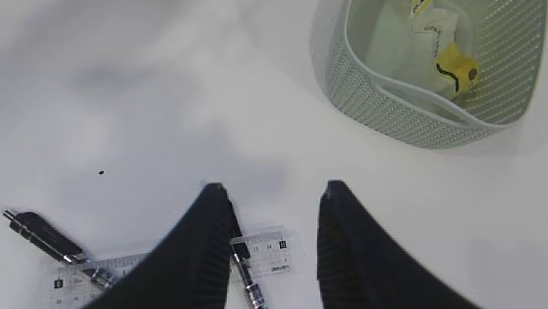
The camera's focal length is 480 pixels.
**Question:** Where is the paper near 442,50 left-right relative to the gripper fingers, and how far? Report lengths in cm. Tell me briefly.
**Answer:** About 17 cm to the right.

**Question:** What is the remaining forward travel for the fingers to reach the pen near 256,296? Report lengths in cm. Tell me briefly.
**Answer:** Still 15 cm.

**Question:** To center the pen near 256,296 on the gripper's axis, what sideways and vertical motion is required? Report lengths in cm. Tell me briefly.
**Answer:** 1 cm to the left and 19 cm down.

**Question:** How far ahead of your fingertips is the paper near 442,50, counting only the way the gripper faces? Report lengths in cm. Answer in a sentence.
**Answer:** The paper near 442,50 is 33 cm ahead.

